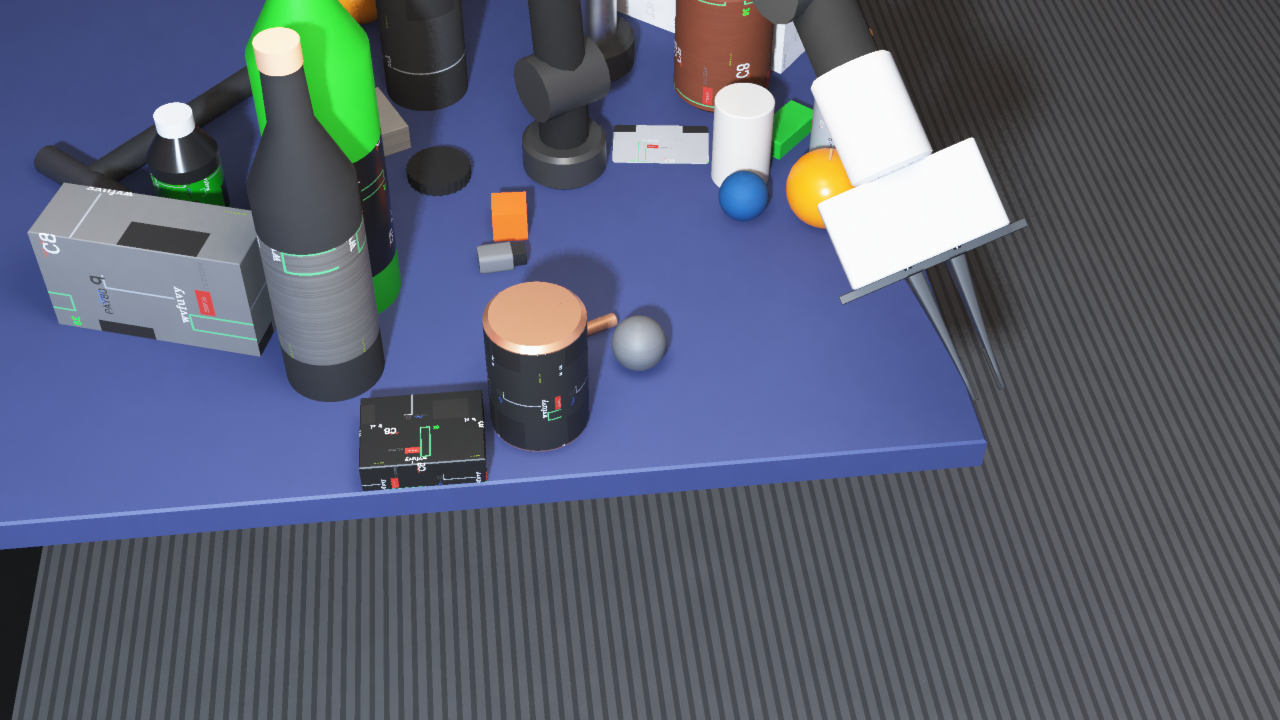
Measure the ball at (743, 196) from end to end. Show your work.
Real size ~ 4.2 cm
Endpoints: (718, 196), (768, 196)
Size in pixels = 768 - 718 = 50 px
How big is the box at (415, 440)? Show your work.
Real size ~ 9.0 cm
Endpoints: (359, 444), (484, 436)
Size in pixels = sqrt((484 - 359)**2 + (444 - 436)**2) = 125 px
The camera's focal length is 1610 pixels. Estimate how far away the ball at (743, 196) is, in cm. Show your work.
Depth = focal length * real size / size in pixels = 1610 * 4.2 / 50 = 135.2 cm
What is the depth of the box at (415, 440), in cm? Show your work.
Depth = focal length * real size / size in pixels = 1610 * 9.0 / 125 = 115.9 cm
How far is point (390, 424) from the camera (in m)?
1.174
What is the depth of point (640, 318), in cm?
123.1
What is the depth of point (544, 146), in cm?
139.0
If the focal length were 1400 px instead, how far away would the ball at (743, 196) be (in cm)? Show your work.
Depth = focal length * real size / size in pixels = 1400 * 4.2 / 50 = 117.6 cm
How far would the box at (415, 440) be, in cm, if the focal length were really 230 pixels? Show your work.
Depth = focal length * real size / size in pixels = 230 * 9.0 / 125 = 16.6 cm
